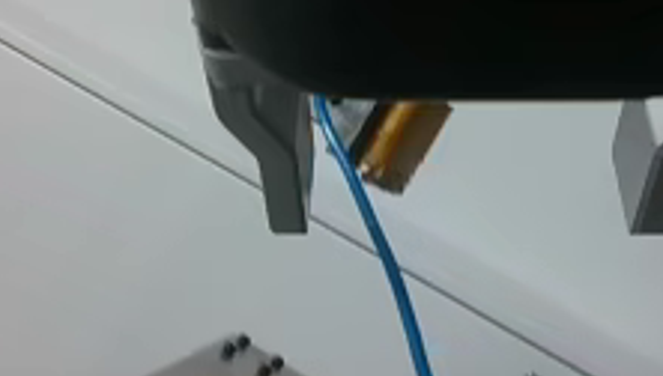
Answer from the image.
What's the distance between the point at (434, 192) and the point at (470, 19)?
A. 2.72 m
B. 1.27 m
C. 12.54 m
D. 5.85 m
B. 1.27 m
From where the camera is, is the point at (470, 19) the more distant one compared to the point at (518, 129)?
A. No
B. Yes
A. No
Distance of the point at (28, 264) from the lens?
A. 1.26 m
B. 4.93 m
C. 0.64 m
D. 2.49 m
A. 1.26 m
Is the point at (159, 338) or the point at (428, 108) the nearer one?
A. the point at (159, 338)
B. the point at (428, 108)
B. the point at (428, 108)
